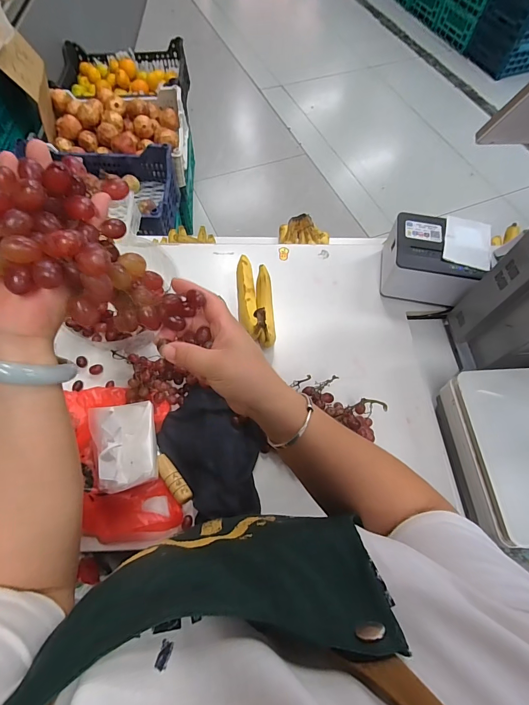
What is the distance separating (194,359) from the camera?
32.0cm

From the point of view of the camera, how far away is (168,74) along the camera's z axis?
62.16 inches

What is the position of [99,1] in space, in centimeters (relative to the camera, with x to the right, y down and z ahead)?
(-93.0, -197.8, 200.4)

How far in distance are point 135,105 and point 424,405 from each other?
4.877 ft

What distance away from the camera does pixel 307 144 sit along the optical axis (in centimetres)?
225.1

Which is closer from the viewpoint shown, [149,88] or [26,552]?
[26,552]

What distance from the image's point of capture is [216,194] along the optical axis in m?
2.063

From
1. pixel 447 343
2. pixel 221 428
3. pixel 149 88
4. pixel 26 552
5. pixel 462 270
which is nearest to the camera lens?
pixel 26 552

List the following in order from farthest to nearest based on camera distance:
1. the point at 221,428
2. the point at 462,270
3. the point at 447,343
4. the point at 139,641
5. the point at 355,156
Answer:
the point at 355,156 > the point at 447,343 > the point at 462,270 > the point at 221,428 > the point at 139,641

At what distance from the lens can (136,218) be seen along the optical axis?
1032 millimetres

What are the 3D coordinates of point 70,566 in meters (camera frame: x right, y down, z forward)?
(-0.149, 0.164, 0.273)

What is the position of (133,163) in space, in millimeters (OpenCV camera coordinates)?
(-467, -675, 1271)

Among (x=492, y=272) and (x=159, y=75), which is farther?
(x=159, y=75)

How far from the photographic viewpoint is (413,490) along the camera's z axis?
334 millimetres

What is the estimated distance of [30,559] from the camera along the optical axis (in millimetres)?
246

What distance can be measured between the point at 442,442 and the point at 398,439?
8.4 centimetres

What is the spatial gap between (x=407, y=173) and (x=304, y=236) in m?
1.602

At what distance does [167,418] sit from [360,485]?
1.202 ft

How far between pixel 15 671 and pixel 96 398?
43.5 cm

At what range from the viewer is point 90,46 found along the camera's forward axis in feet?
6.708

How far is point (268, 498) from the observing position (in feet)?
1.889

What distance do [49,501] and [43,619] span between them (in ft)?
0.230
